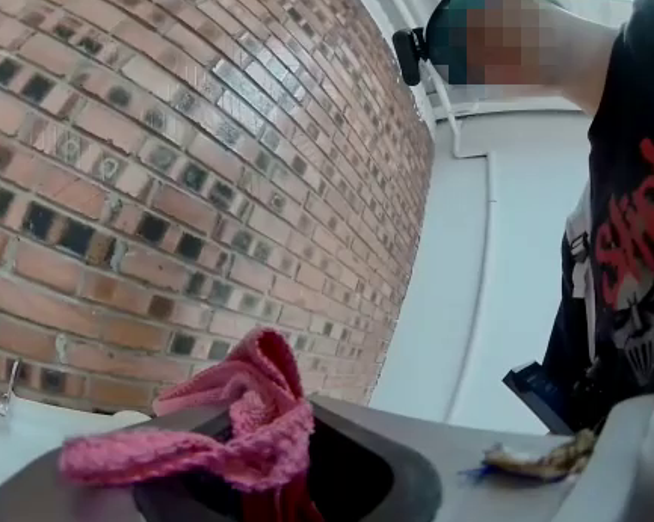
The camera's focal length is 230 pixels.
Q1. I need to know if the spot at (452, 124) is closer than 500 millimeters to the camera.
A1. Nope

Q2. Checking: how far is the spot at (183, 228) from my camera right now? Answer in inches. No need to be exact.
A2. 14 inches

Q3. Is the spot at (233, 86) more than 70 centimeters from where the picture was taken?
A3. Nope

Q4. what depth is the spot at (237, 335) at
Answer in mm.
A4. 466 millimeters

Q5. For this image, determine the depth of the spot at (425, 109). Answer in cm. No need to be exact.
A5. 128 centimeters

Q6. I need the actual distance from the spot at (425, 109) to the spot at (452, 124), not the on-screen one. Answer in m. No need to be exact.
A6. 0.19 meters

